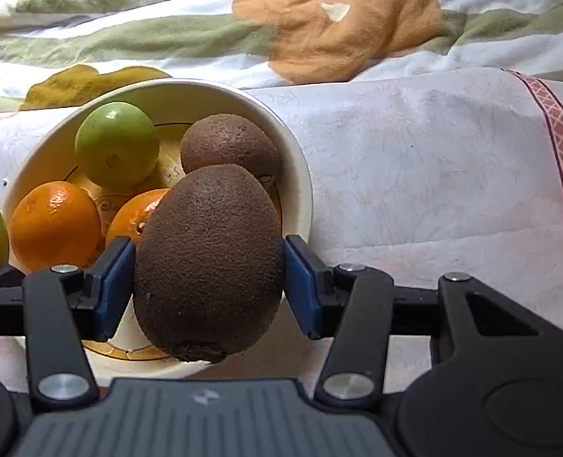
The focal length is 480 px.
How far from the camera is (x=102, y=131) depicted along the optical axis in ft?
0.90

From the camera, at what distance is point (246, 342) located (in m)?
0.13

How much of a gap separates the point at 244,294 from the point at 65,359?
0.204ft

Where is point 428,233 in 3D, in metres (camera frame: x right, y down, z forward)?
(0.085, 0.005, 0.273)

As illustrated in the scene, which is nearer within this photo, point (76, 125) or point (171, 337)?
point (171, 337)

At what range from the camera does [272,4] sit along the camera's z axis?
0.61 metres

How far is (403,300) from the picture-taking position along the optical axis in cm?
9.8

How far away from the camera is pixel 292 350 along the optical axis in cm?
25.6

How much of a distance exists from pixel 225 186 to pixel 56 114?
319mm

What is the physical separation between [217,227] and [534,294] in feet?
0.67

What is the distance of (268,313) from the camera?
0.13 metres

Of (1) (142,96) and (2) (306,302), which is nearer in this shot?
(2) (306,302)

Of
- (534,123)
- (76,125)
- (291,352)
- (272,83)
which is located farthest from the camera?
(272,83)

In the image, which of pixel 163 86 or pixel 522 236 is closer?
pixel 522 236

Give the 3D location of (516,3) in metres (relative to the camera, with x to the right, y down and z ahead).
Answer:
(0.337, -0.285, 0.560)

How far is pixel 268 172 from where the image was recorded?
0.27 metres

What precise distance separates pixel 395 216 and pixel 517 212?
7.7 cm

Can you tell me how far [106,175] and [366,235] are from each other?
0.16m

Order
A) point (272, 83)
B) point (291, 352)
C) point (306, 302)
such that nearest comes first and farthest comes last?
point (306, 302), point (291, 352), point (272, 83)

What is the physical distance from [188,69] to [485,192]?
1.464 ft

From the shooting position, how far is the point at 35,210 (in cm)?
25.5

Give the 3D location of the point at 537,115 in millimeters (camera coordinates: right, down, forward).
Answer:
(173, -65, 285)

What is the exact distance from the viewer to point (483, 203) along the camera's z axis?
0.900 feet
